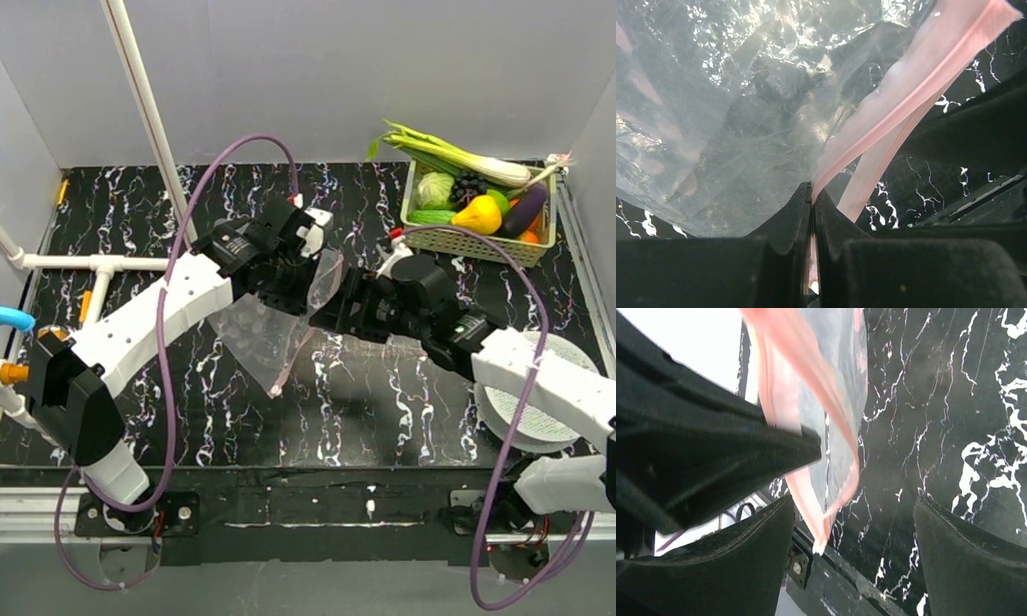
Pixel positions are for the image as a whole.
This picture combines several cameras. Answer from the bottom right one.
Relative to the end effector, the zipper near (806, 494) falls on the left.
